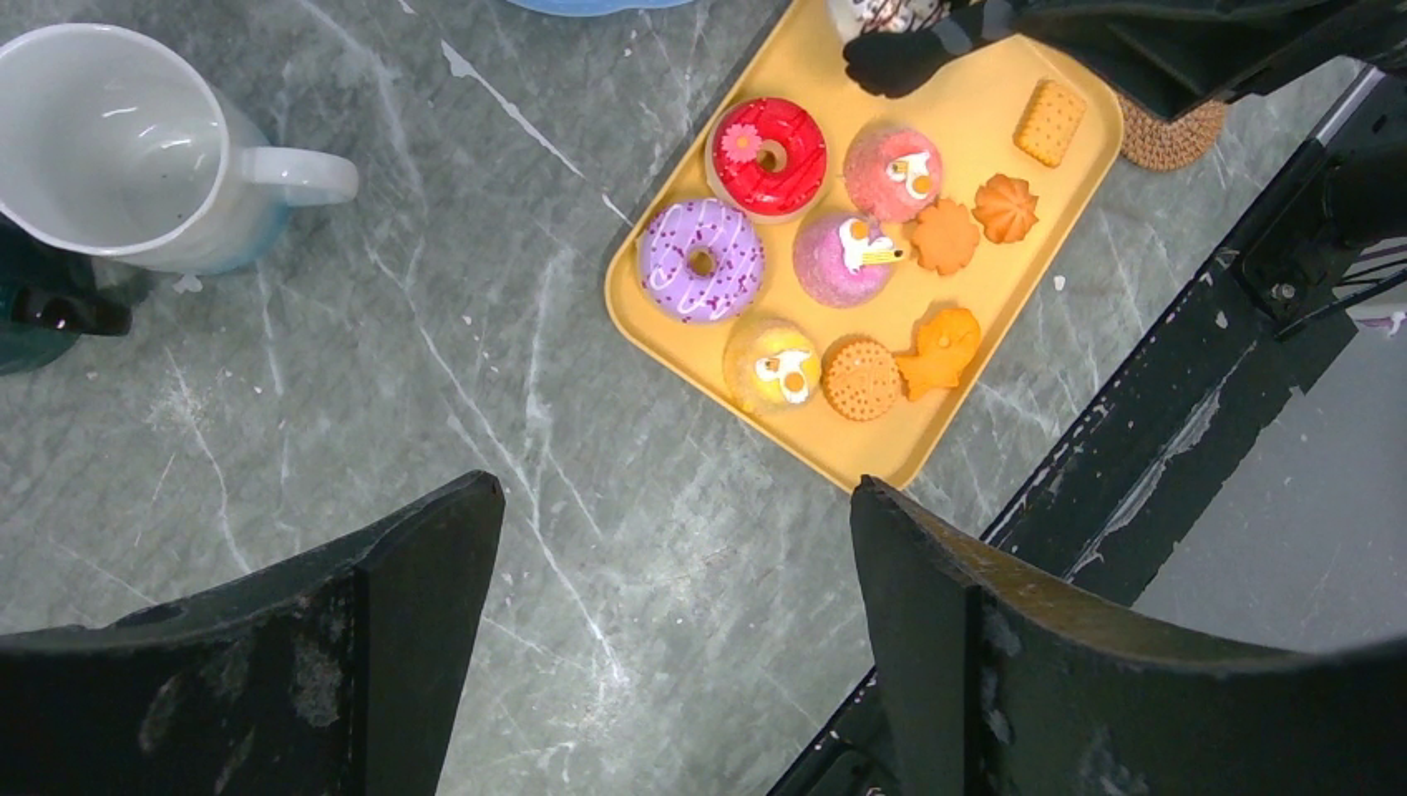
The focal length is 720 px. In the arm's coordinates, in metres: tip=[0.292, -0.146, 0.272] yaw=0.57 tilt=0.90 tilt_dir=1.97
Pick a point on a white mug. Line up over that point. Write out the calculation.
White mug: pixel (116, 141)
Where the gripper would land: (596, 430)
Error right in the picture ≈ -0.225 m
Error up in the picture ≈ 0.135 m
Picture right, in the arm's axes = (cos(yaw), sin(yaw)) = (cos(0.57), sin(0.57)) = (0.842, 0.540)
Picture up, in the arm's axes = (-sin(yaw), cos(yaw)) = (-0.540, 0.842)
Move = error right × picture right + error up × picture up = -0.225 × (0.842, 0.540) + 0.135 × (-0.540, 0.842) = (-0.262, -0.008) m
New position = tip + move = (0.292, -0.146) + (-0.262, -0.008) = (0.030, -0.154) m
Distance to move = √((-0.262)² + (-0.008)²) = 0.262 m
Lined up to begin with (within 0.02 m)? 0.262 ≥ 0.02, so no
